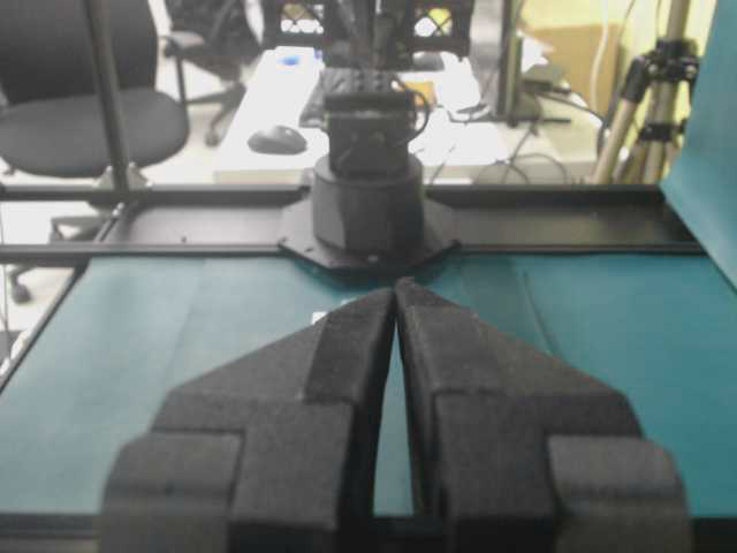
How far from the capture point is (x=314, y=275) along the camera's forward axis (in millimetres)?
749

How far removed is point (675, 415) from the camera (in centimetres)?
56.8

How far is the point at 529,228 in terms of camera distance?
0.851 meters

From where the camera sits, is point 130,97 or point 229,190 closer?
point 229,190

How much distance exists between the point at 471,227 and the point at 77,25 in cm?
173.5

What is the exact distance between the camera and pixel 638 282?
2.441ft

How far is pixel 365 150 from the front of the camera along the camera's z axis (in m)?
0.675

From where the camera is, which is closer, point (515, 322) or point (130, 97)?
point (515, 322)

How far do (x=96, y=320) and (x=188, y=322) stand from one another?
0.083m

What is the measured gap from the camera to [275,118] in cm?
179.8

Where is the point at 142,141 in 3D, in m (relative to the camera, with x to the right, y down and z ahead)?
(-0.567, -0.374, 1.916)

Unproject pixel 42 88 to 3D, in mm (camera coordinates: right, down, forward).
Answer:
(-936, -580, 2175)

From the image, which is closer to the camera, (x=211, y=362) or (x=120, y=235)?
(x=211, y=362)

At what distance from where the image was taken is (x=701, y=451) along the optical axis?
535 mm

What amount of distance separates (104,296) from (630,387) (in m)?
0.478

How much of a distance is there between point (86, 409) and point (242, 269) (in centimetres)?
23.8

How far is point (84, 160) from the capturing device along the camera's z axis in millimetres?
1838

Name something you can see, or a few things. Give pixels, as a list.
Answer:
- rail (319,317)
